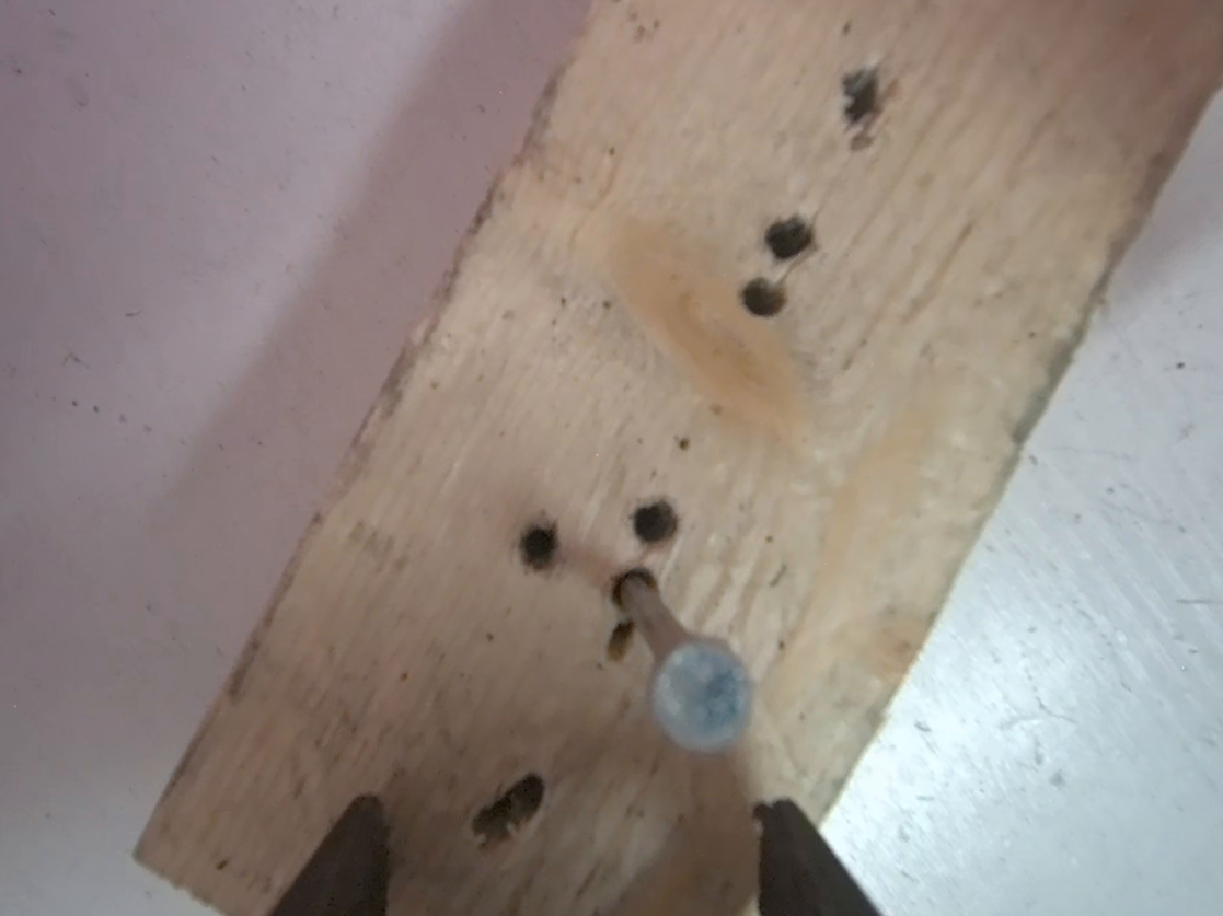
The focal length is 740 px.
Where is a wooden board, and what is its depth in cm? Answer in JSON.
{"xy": [589, 389], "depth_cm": 9.9}
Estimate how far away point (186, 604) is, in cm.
13.7
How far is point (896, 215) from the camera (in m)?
0.100
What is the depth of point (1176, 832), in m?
0.139
